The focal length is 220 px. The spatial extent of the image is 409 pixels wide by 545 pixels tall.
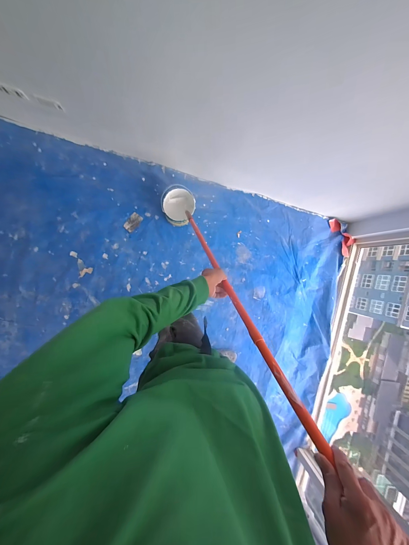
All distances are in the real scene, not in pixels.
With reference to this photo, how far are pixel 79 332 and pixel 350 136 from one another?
157.7 cm

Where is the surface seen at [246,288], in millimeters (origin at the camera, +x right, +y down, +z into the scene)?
(269, 105, 1383)

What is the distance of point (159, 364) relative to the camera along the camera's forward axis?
45.8 centimetres

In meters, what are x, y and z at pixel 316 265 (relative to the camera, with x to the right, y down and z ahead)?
(0.741, -0.048, 1.421)

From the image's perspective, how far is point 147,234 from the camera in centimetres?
130.7

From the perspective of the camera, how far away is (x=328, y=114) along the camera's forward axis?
3.920ft

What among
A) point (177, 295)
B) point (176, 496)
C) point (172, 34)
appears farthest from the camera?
point (172, 34)

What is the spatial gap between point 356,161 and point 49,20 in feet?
5.942

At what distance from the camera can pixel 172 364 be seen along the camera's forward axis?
45.4 centimetres

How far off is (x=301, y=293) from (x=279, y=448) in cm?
121.7

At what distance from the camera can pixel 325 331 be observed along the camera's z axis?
140.8 centimetres

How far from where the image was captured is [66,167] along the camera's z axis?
1207 millimetres

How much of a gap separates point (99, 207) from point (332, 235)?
1483 millimetres

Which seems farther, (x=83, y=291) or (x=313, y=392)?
(x=313, y=392)

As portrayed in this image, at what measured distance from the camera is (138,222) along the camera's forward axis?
129.2cm

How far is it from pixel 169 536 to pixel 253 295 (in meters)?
1.295

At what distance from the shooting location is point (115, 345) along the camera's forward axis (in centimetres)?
30.4

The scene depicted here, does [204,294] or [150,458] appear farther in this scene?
[204,294]

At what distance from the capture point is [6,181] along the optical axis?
117.6cm

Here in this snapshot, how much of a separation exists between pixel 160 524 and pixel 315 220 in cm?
157.7

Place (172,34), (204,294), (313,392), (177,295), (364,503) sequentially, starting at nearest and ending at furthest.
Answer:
(364,503)
(177,295)
(204,294)
(172,34)
(313,392)

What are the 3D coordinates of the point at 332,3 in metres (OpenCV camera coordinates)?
(0.555, -1.172, 0.939)

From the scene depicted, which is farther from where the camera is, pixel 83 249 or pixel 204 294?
pixel 83 249
